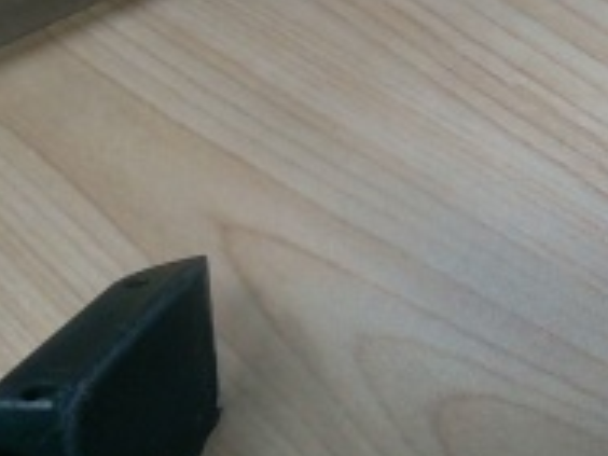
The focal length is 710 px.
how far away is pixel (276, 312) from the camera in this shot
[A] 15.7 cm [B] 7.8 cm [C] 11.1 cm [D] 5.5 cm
[C]
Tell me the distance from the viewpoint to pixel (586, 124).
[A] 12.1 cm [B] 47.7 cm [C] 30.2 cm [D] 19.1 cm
[A]
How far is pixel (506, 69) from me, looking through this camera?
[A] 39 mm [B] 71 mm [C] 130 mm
[C]
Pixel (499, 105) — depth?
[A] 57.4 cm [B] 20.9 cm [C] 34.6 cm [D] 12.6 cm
[D]
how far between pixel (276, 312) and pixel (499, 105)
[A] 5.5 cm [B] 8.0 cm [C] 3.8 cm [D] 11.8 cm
[A]
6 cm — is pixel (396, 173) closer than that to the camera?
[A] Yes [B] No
[B]
